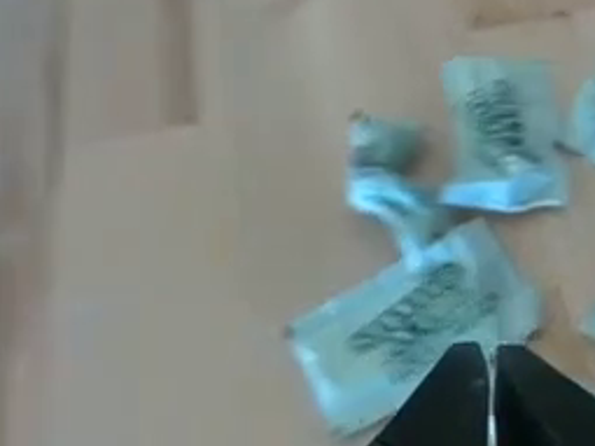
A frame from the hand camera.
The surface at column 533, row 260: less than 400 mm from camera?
yes
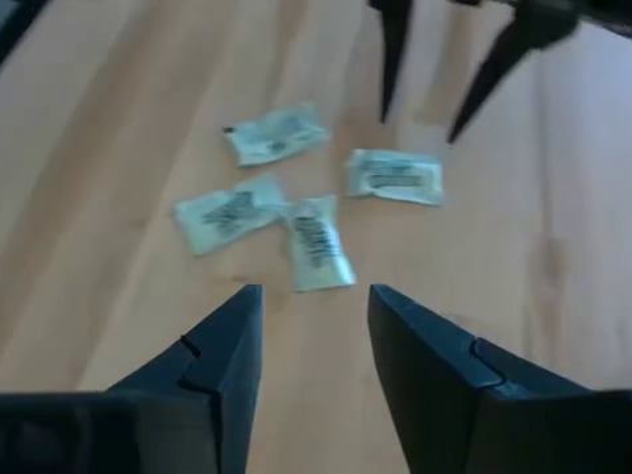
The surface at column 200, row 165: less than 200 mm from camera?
no
